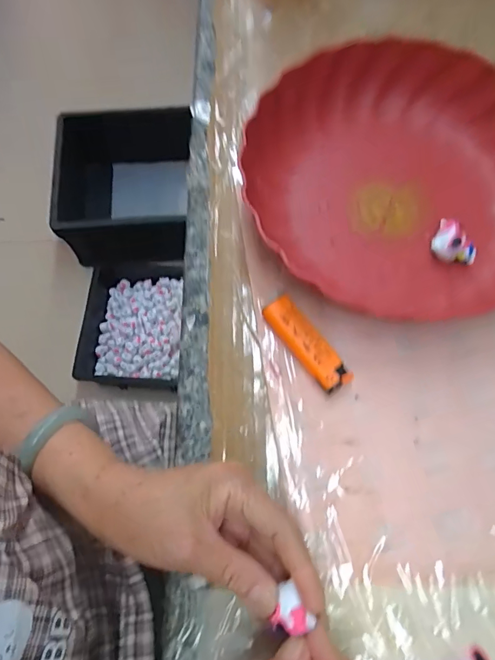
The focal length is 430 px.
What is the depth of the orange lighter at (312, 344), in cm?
31.0
